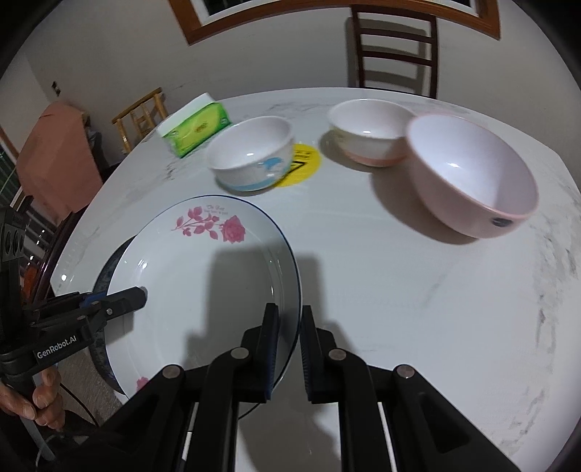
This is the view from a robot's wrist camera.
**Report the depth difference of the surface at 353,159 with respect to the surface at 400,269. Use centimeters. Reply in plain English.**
Behind the surface at 400,269, at a greater camera distance, sits the surface at 353,159, by 6.2 cm.

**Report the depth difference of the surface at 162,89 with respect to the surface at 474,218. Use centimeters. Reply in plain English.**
Behind the surface at 474,218, at a greater camera distance, sits the surface at 162,89, by 88.1 cm.

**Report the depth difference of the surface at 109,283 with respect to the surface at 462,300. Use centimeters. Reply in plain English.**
Behind the surface at 462,300, at a greater camera distance, sits the surface at 109,283, by 8.7 cm.

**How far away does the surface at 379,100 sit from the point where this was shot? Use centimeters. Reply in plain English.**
The camera depth at the surface at 379,100 is 23.9 cm.

